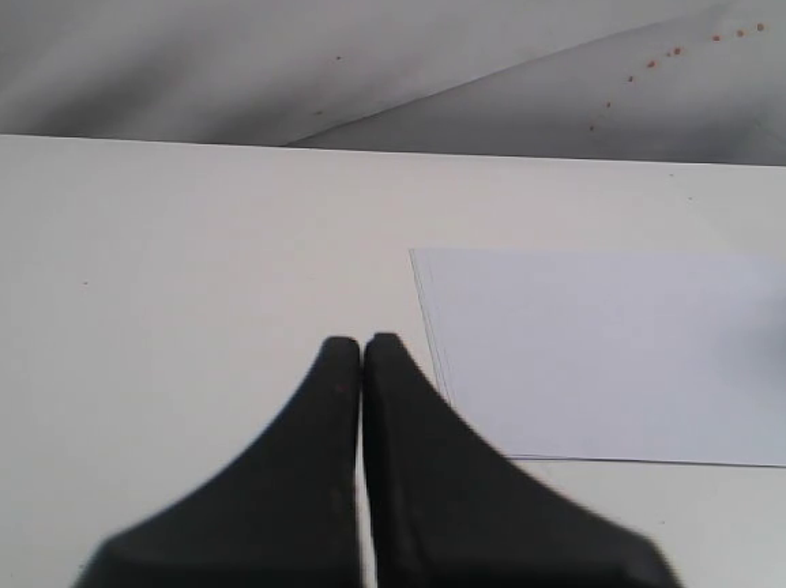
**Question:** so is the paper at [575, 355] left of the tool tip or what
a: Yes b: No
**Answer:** b

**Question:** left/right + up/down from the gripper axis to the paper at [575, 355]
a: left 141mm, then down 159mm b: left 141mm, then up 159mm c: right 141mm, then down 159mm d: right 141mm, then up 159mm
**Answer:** c

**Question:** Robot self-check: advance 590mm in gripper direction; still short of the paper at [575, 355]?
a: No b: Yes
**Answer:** a

